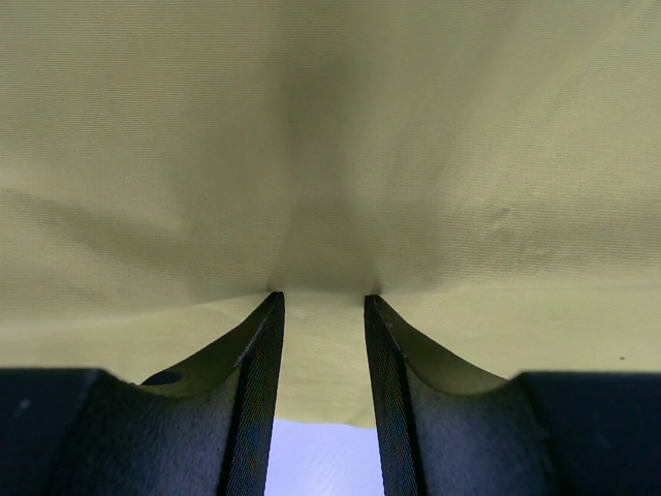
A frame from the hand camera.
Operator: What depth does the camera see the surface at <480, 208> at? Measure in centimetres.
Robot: It's 13.0 cm away.
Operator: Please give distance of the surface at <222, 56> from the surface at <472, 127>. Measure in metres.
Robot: Just about 0.070 m.
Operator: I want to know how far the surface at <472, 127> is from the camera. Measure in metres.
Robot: It's about 0.114 m away.
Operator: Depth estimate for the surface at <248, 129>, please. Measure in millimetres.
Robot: 114 mm, roughly.
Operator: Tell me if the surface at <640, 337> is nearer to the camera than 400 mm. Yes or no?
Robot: yes
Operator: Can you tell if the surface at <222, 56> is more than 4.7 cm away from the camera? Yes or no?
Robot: yes
